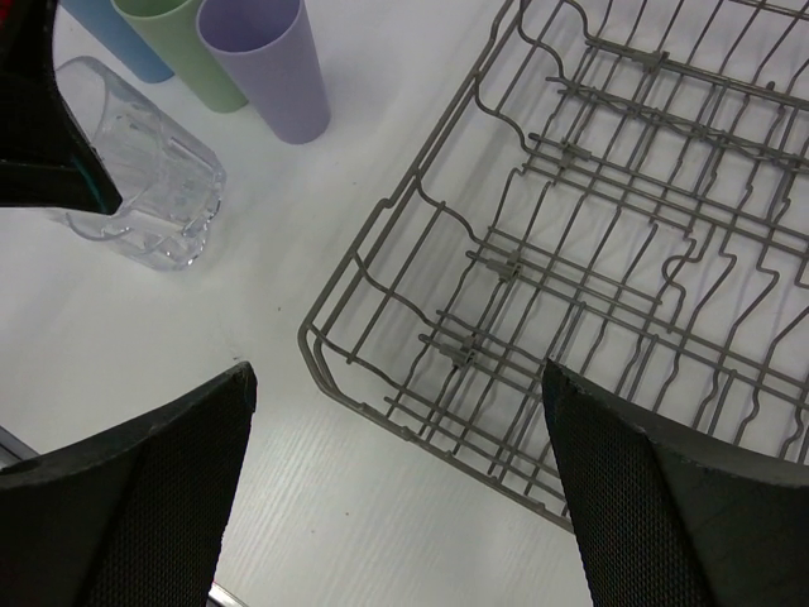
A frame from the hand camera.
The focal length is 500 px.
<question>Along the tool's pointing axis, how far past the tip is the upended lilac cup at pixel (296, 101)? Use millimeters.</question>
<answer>334 mm</answer>
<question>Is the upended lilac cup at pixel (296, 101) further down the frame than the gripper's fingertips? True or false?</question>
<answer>false</answer>
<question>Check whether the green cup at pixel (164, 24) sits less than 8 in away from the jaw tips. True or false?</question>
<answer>false</answer>
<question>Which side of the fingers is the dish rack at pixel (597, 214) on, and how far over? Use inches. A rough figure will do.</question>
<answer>7 in to the right</answer>
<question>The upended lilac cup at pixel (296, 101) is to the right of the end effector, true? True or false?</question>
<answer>false</answer>
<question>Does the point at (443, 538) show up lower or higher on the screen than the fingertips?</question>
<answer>lower</answer>
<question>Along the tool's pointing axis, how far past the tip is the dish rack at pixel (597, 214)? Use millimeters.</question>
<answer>250 mm</answer>
